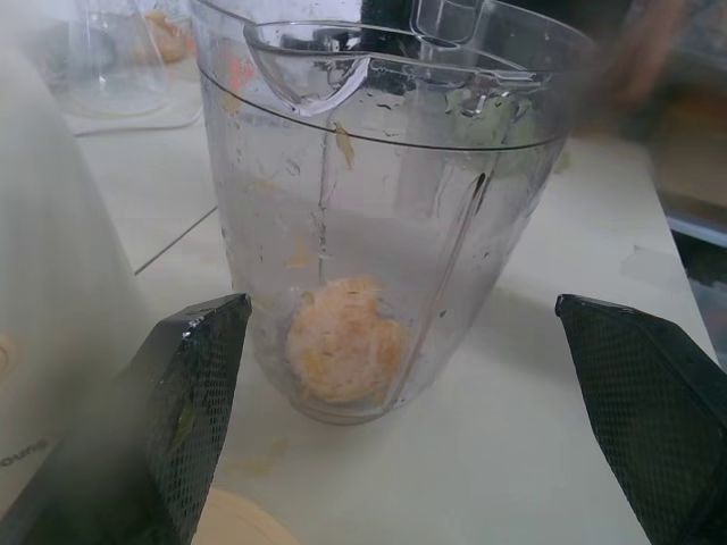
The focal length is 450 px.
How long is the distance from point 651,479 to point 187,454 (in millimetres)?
71

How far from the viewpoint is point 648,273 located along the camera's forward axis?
0.369 meters

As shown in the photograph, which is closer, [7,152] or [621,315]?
[621,315]

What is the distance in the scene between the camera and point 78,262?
0.154 meters

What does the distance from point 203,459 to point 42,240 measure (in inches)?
4.36

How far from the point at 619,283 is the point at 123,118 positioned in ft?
1.562

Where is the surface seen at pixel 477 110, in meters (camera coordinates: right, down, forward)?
(0.026, -0.037, 0.100)

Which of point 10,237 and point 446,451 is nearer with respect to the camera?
point 10,237

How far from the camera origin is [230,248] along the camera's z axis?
162 millimetres

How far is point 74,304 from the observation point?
0.156 metres

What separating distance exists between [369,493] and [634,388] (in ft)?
0.494

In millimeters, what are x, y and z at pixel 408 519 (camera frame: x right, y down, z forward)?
(20, 105, 189)

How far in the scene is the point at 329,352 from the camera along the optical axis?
16.8cm

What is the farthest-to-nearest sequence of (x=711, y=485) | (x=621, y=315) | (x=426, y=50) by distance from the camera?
(x=426, y=50) > (x=621, y=315) > (x=711, y=485)

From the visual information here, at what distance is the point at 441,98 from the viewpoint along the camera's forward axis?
0.097 meters

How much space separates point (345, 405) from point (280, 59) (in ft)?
0.478

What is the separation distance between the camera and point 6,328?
13.6 centimetres

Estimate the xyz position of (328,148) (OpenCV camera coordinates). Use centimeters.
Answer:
(-0.8, -3.1, 10.8)

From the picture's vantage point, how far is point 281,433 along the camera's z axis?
0.211 metres

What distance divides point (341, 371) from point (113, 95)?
446mm

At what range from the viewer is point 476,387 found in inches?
9.66

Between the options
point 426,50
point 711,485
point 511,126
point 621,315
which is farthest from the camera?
point 426,50

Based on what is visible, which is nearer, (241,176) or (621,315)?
(621,315)
